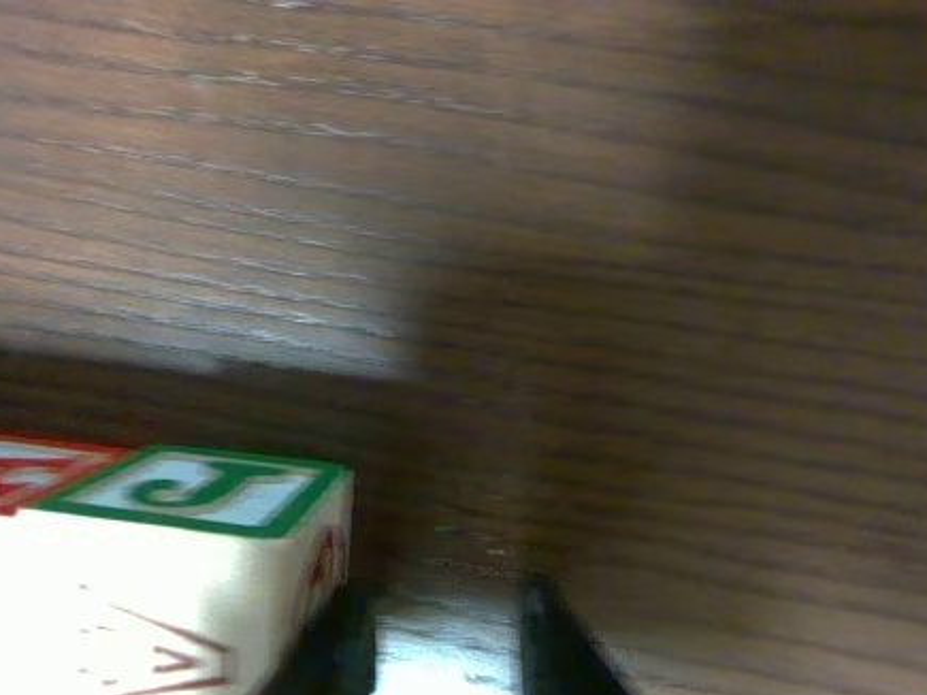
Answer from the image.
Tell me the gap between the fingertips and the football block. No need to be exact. 48 mm.
